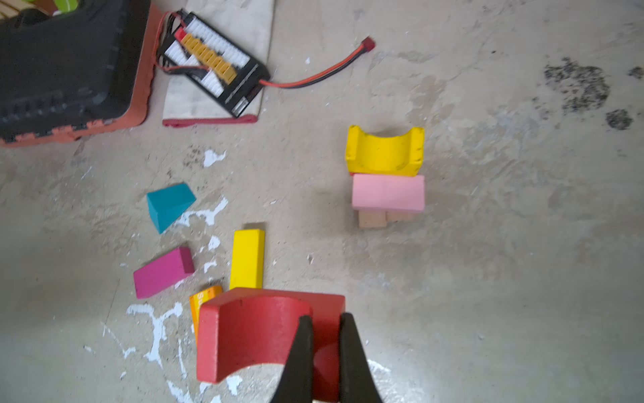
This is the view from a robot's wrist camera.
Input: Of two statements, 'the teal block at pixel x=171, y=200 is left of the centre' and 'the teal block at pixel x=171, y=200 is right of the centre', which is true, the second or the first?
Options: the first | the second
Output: the first
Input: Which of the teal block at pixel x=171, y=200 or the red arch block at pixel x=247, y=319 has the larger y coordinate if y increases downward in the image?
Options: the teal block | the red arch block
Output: the red arch block
